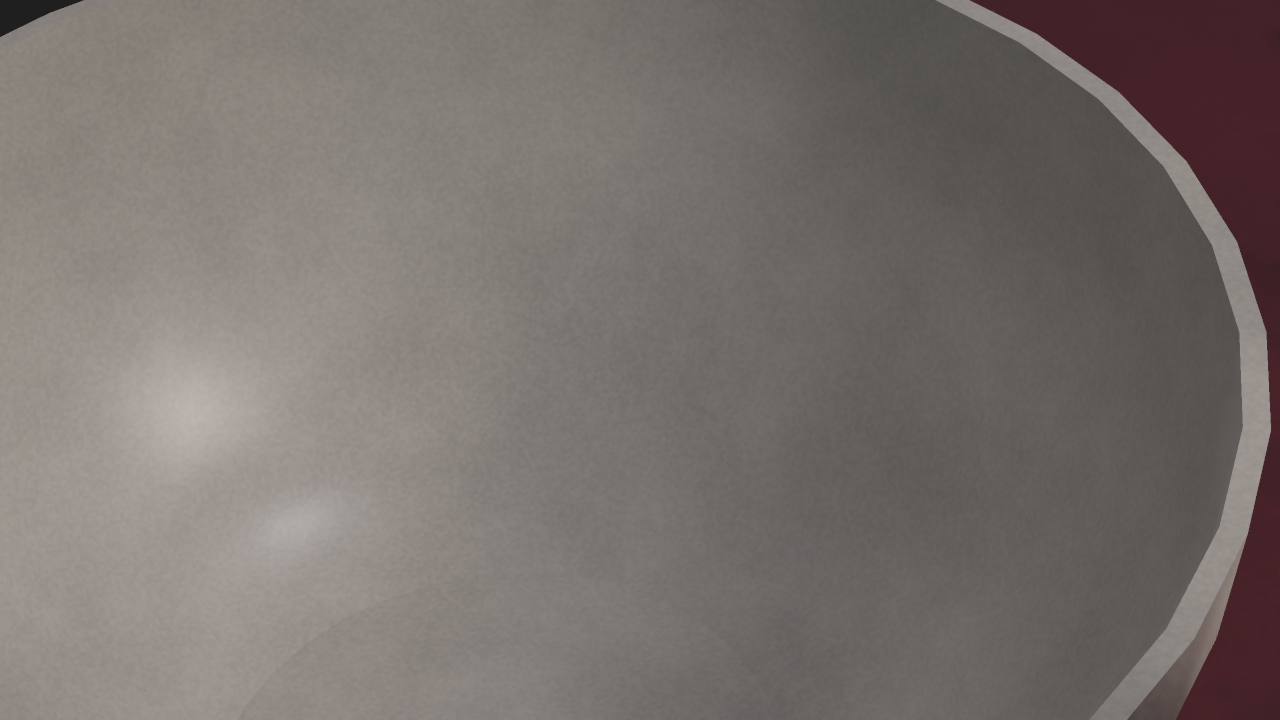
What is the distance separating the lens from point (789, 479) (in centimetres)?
39.3

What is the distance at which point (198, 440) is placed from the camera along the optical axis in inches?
15.66

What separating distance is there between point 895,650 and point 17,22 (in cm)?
60.3

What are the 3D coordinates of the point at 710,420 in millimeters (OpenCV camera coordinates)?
(10, 9, 400)

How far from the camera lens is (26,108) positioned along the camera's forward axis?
1.245 ft

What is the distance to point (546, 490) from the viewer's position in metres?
0.404

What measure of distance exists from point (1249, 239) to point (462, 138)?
13.4 cm

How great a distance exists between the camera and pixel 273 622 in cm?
39.0

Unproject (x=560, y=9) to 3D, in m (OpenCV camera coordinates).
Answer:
(-0.011, -0.050, 0.395)

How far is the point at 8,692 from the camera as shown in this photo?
36.6cm

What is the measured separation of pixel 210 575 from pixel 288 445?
23 millimetres

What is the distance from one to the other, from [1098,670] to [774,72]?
10.3 cm

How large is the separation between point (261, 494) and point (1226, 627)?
138 mm

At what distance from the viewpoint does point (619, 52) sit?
1.303 feet

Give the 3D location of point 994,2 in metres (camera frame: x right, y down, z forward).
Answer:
(0.065, -0.066, 0.508)

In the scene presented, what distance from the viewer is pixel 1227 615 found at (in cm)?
38.7

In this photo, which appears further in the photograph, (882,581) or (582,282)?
(582,282)

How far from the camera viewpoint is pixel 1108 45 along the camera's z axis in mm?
495

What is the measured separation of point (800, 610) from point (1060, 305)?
57mm

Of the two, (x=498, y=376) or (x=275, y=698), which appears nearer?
(x=275, y=698)
